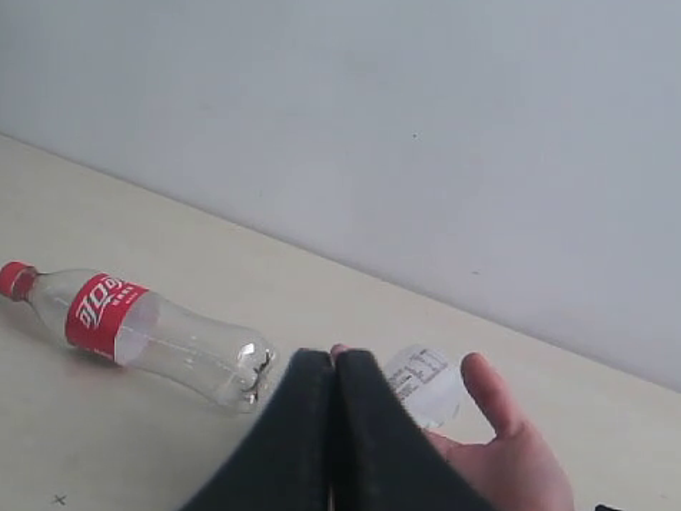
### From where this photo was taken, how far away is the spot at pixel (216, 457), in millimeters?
It's roughly 522 millimeters from the lens.

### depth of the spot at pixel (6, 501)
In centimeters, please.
Roughly 46.5 centimeters from the viewpoint.

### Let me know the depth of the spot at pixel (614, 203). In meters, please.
Somewhere near 0.627 meters.

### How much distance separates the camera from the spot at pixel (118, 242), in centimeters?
Looks like 74.3 centimeters.

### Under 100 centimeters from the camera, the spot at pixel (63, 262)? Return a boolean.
true

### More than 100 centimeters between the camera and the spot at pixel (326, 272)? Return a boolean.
false

